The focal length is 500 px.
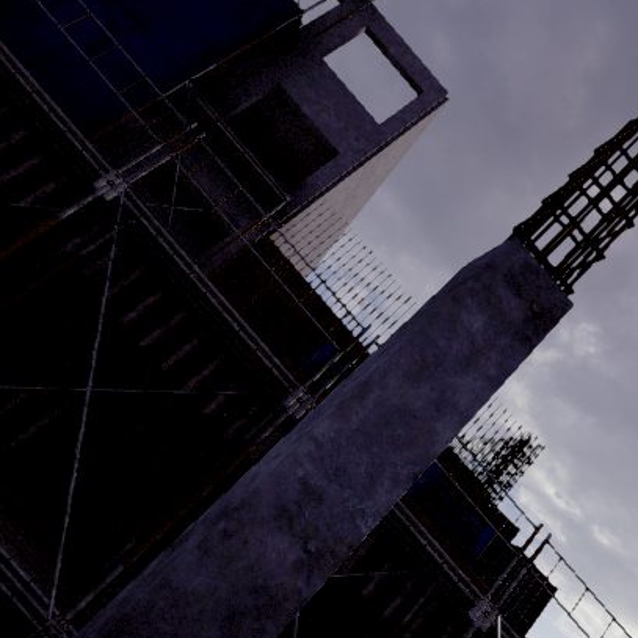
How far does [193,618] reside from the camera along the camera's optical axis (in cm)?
240

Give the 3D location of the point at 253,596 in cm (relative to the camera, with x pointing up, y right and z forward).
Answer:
(-138, -32, 248)

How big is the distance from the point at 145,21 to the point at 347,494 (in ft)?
46.3

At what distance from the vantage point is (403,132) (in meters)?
16.5

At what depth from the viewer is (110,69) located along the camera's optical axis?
1247 cm

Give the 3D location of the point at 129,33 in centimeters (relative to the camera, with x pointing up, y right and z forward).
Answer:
(719, -477, 1278)

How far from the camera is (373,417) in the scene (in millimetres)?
2814

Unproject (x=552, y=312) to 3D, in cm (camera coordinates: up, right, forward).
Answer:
(3, 153, 325)

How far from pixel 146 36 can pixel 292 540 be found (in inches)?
547

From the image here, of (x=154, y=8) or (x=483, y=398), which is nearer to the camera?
(x=483, y=398)

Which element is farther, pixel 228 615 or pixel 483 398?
pixel 483 398

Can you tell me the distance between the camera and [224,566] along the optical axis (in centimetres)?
248

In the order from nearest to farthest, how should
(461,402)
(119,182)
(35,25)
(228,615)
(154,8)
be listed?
(228,615) < (461,402) < (119,182) < (35,25) < (154,8)

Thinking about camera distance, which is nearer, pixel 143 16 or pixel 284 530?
pixel 284 530

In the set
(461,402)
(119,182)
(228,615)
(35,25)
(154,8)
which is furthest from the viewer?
(154,8)

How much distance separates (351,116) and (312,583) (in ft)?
50.8

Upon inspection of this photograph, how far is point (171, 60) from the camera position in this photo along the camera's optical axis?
12.9 metres

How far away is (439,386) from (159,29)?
13630mm

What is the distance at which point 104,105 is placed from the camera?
12.2m

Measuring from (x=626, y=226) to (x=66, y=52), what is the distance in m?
13.3

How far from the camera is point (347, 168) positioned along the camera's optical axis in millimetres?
15505

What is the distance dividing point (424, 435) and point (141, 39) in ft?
44.6

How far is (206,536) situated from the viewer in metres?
2.48
